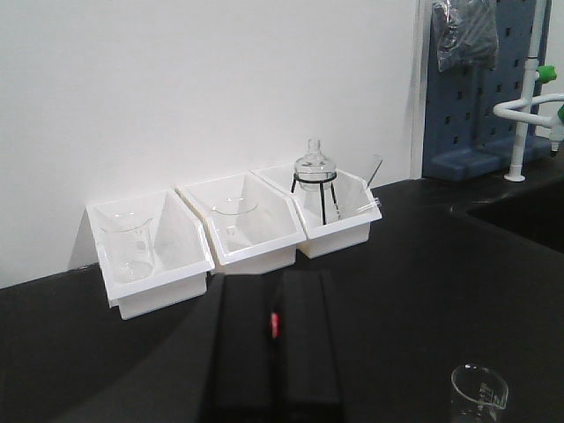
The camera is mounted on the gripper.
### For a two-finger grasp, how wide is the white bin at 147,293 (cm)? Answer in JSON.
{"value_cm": 15.0}

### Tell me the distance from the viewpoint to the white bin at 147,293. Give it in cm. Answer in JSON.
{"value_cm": 62.7}

